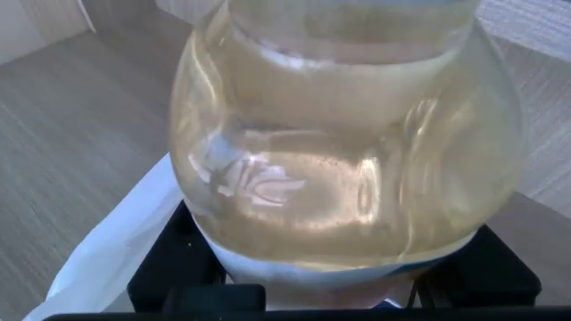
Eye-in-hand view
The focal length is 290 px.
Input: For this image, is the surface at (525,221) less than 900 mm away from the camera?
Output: yes
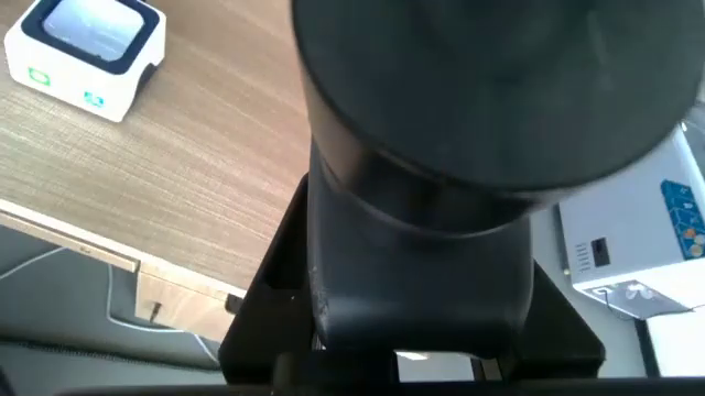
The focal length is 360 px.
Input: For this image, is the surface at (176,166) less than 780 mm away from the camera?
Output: yes
